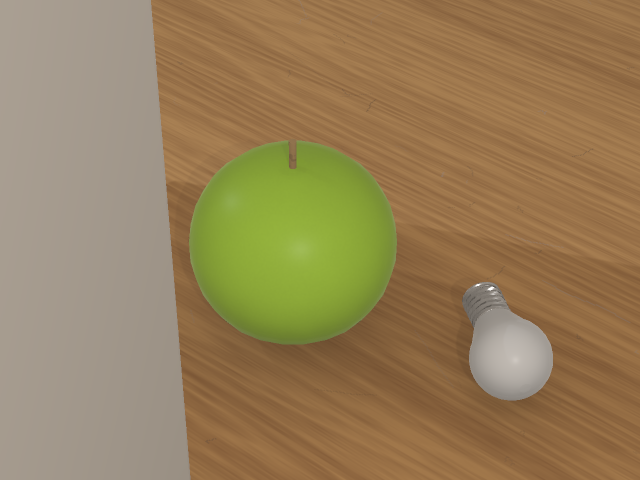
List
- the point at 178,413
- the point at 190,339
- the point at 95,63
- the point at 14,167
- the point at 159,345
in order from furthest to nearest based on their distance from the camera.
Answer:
the point at 190,339, the point at 178,413, the point at 159,345, the point at 95,63, the point at 14,167

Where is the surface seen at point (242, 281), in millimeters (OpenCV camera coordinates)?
(-24, 13, 423)

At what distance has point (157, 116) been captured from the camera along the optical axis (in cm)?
29.2

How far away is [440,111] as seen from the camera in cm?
56.4

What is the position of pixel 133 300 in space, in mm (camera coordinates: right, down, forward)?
(-41, 13, 300)

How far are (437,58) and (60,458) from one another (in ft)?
1.180

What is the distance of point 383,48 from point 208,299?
200 millimetres

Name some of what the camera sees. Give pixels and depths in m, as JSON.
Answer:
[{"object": "bulb", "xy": [505, 346], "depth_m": 0.425}]

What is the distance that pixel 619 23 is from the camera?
61.8cm

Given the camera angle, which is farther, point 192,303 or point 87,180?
point 192,303

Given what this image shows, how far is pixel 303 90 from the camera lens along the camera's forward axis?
1.887 feet

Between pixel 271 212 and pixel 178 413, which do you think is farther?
pixel 271 212

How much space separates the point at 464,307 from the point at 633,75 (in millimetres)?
181

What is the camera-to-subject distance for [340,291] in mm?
424

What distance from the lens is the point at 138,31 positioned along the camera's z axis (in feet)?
0.892

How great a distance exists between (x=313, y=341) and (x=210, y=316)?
0.150 ft

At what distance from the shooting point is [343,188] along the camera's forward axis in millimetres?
428

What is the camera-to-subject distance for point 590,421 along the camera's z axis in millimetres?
434
